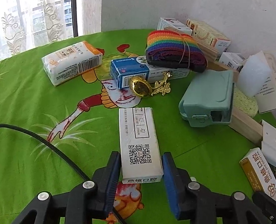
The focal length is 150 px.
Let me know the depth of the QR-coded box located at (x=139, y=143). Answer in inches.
4.5 in from the camera.
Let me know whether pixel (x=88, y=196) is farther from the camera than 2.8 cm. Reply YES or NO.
YES.
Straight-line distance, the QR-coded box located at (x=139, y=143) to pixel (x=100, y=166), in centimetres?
Best guess: 4.4 cm.
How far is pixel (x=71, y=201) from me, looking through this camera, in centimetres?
Approximately 6.0 cm.
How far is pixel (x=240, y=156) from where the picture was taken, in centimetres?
That's 15.1 cm.
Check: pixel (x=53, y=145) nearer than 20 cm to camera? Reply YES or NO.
YES.
